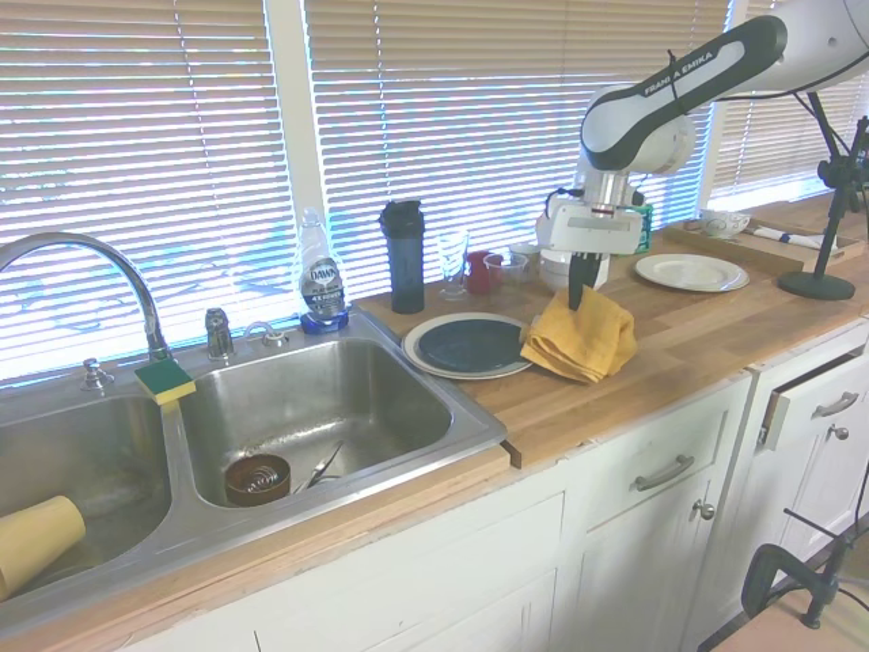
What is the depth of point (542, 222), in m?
0.855
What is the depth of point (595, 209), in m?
0.868
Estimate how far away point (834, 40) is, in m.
0.561
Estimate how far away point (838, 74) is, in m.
0.588
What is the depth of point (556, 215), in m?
0.832
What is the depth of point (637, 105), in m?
0.683
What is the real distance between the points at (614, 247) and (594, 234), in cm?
5.5
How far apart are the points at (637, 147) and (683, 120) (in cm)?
10.8
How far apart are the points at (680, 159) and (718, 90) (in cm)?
15.2
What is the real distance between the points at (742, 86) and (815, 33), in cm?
7.7
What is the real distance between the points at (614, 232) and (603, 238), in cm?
2.5
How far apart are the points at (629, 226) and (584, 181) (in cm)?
12.8
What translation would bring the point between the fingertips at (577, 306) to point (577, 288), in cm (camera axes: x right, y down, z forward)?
-0.6, -2.9, -2.2
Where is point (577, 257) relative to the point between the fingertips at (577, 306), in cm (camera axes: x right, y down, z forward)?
-1.1, -7.9, -4.0
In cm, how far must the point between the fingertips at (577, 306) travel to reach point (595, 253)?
9.4
